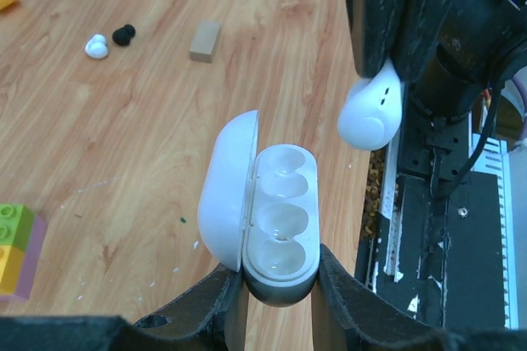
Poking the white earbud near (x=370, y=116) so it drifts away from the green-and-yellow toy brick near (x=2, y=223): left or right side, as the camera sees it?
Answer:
Left
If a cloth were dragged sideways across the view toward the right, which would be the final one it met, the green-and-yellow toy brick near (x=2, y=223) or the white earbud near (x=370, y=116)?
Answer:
The white earbud
